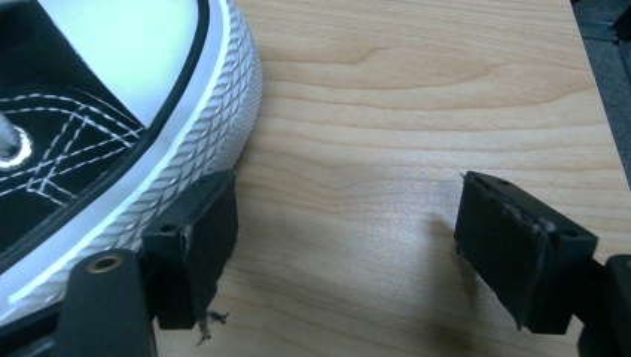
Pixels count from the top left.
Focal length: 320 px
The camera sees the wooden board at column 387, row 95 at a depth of 13.4 centimetres.
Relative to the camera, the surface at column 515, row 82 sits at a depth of 13.8 centimetres.
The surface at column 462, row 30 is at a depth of 15.4 centimetres.
